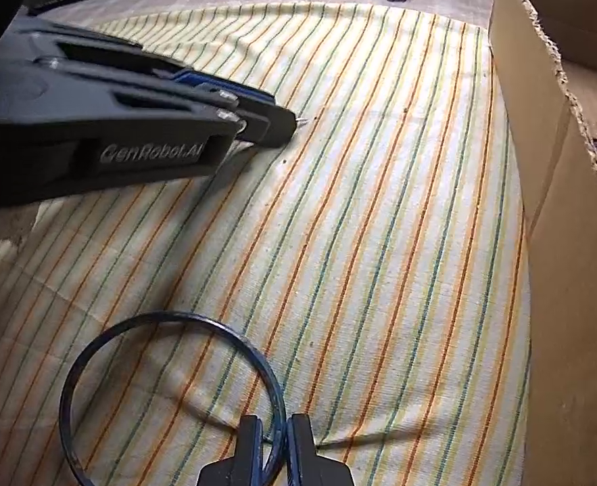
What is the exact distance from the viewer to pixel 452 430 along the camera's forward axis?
0.339 feet

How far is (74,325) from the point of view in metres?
0.134

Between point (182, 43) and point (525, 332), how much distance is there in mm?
236

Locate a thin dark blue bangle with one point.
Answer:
(93,359)

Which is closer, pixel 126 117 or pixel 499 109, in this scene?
pixel 126 117

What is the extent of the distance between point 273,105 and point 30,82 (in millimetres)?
104

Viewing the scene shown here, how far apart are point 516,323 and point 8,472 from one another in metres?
0.183

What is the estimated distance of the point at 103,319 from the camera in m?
0.134

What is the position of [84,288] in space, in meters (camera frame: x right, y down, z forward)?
(-0.080, 0.015, 0.142)

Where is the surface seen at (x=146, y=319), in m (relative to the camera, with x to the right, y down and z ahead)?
(-0.051, 0.025, 0.132)

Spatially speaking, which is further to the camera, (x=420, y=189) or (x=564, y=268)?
(x=420, y=189)

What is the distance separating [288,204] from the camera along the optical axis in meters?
0.152

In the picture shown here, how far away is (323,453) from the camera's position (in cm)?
10.5

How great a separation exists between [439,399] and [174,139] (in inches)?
3.92

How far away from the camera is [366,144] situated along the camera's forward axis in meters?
0.166

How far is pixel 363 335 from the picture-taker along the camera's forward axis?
4.80 inches

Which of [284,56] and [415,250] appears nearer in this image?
[415,250]

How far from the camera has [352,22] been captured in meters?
0.223
